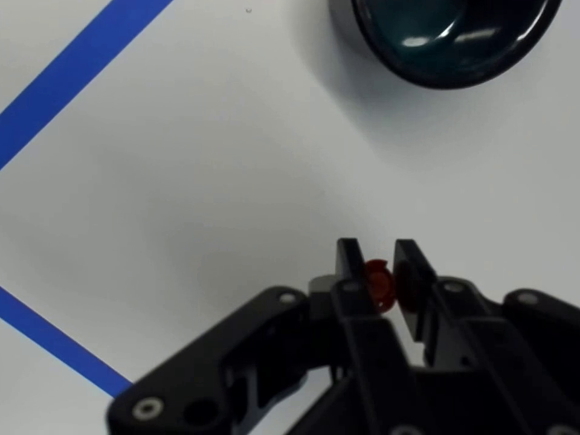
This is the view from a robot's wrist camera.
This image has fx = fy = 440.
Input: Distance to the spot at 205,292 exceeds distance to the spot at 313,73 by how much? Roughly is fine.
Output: 5cm farther.
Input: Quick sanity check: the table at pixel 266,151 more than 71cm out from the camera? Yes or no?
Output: no
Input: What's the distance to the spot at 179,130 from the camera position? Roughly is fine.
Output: 31cm from the camera.
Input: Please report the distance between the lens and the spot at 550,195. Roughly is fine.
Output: Somewhere near 34cm.
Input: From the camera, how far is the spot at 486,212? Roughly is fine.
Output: Depth: 34cm.
